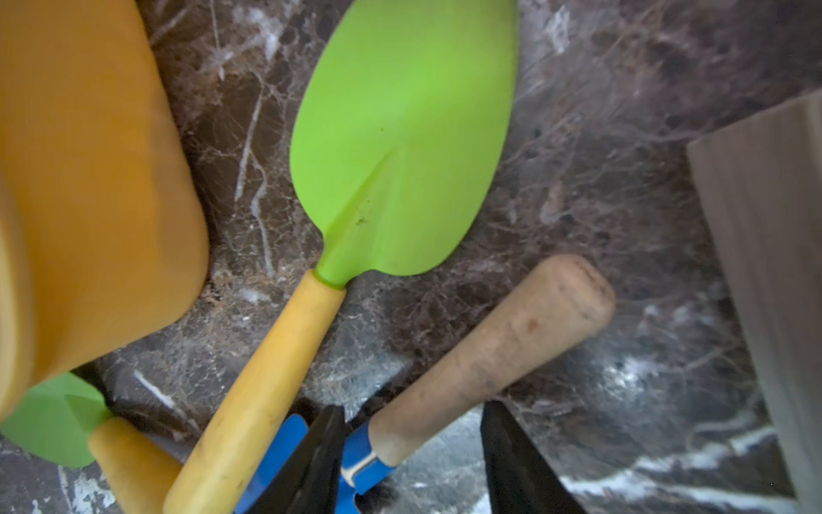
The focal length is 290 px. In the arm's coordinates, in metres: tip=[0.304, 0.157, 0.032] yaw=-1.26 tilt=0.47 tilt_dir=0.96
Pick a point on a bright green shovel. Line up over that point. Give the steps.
Bright green shovel: at (400, 129)
Where the gripper would land: (413, 413)
Offset right in the image ~ -0.007 m
Offset up in the image ~ 0.090 m
Image right, in the arm's axes = (cos(yaw), sin(yaw)) = (cos(-1.26), sin(-1.26)) = (0.306, -0.952)
Image up, in the arm's axes = (-sin(yaw), cos(yaw)) = (0.952, 0.306)
Move = offset right * image right + offset up * image up = -0.007 * (0.306, -0.952) + 0.090 * (0.952, 0.306) = (0.084, 0.034) m
New position = tip + move = (0.304, 0.157) + (0.084, 0.034) = (0.388, 0.191) m
Length of the move = sqrt(0.084**2 + 0.034**2) = 0.091 m
Lined up to begin with (within 0.02 m)? 0.091 >= 0.02, so no
